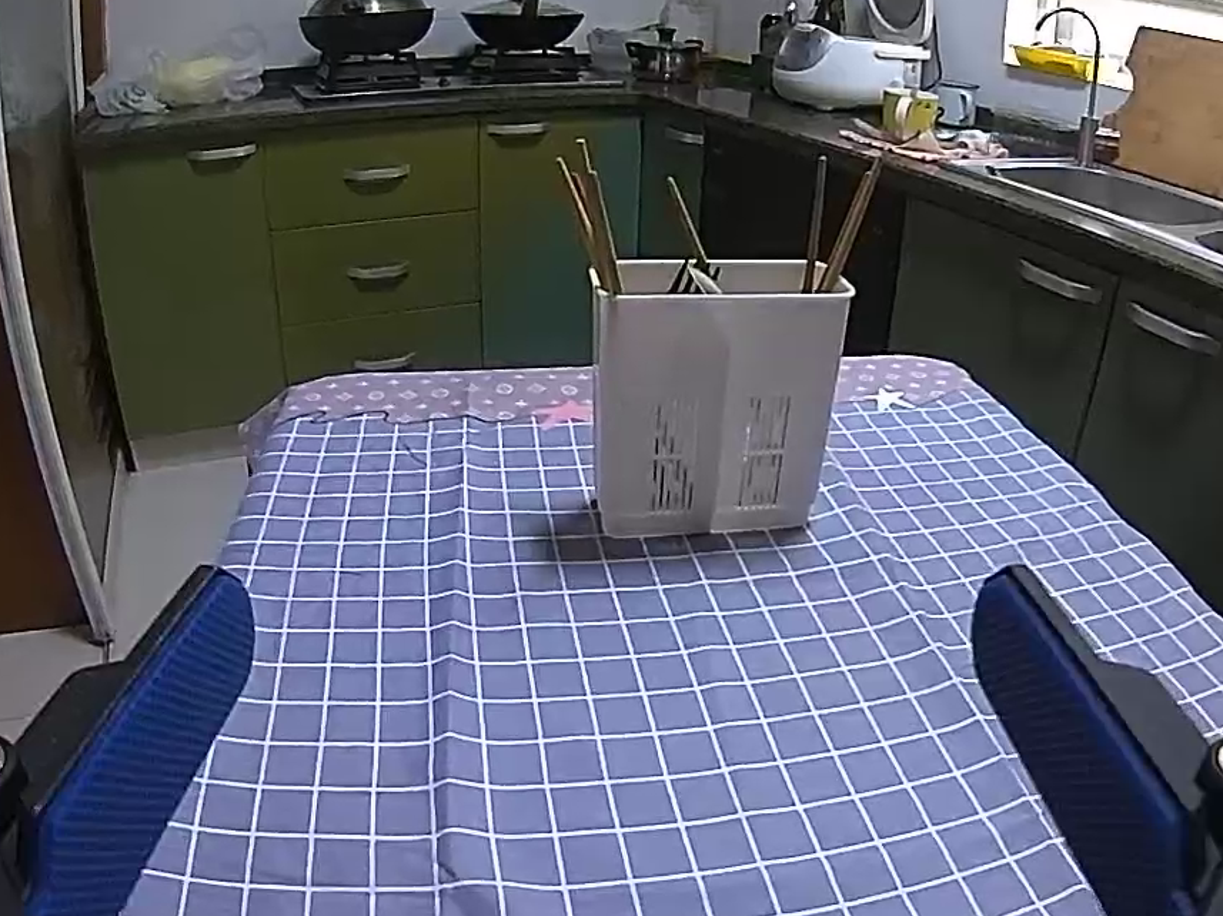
Image-space vertical direction needed to move the white two-compartment utensil holder at pixel [708, 387] onto the blue checked cloth at pixel [565, 845]: up or down? Answer: down
Is the white two-compartment utensil holder at pixel [708, 387] too wide to fit between gripper fingers that open to 7 cm? Answer: Yes
Relative to the camera, is the white two-compartment utensil holder at pixel [708, 387] closer or farther than the blue checked cloth at pixel [565, 845]? Answer: farther
